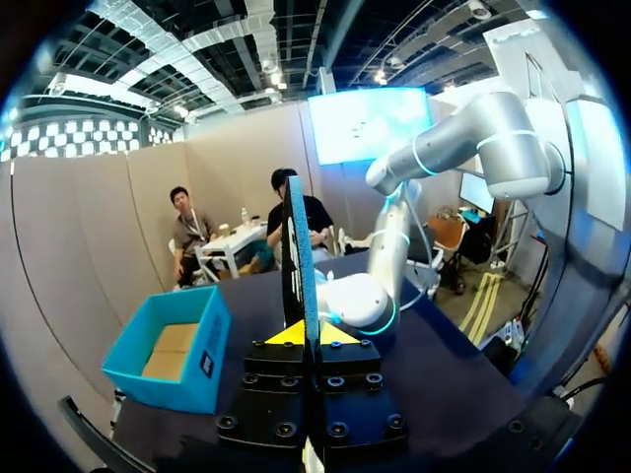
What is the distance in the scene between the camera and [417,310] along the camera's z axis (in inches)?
21.59

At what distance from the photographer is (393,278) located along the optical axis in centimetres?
42.4

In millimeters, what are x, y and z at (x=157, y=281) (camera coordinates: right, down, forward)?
(-1783, 456, 1862)

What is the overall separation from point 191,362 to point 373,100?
1.905 meters

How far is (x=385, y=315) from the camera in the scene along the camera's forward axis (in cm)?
35.0

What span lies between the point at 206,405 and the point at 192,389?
0.066 metres

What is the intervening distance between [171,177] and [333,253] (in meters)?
1.988

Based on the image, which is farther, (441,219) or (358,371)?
(441,219)

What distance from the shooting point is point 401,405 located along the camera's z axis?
0.962 feet

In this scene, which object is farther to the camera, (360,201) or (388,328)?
(360,201)

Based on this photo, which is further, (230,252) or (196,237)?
(196,237)

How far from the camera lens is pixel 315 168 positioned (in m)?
1.954

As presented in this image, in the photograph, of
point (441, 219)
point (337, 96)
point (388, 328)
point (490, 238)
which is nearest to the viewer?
point (388, 328)

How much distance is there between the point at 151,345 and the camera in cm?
47.7

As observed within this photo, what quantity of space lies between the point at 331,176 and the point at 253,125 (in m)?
0.984

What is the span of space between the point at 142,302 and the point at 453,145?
255.6 cm

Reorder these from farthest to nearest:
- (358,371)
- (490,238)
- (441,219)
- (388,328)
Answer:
1. (490,238)
2. (441,219)
3. (388,328)
4. (358,371)

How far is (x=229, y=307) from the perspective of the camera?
2.330ft

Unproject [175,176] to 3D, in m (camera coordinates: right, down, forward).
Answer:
(-1.606, -0.749, 1.950)

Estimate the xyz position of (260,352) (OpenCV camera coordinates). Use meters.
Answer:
(-0.023, 0.048, 0.078)

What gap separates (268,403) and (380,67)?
22.191 feet

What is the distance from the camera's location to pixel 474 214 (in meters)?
1.874

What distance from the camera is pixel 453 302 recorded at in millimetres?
1494
